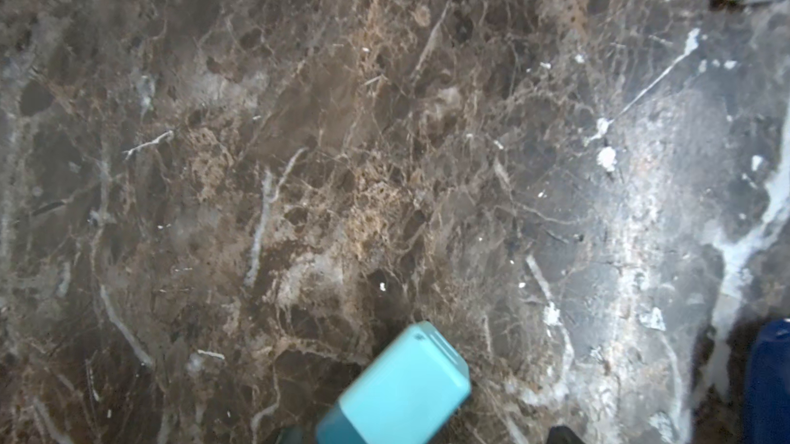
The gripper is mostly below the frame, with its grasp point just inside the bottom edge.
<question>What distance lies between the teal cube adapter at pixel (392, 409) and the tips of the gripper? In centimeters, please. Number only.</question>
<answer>1.2</answer>
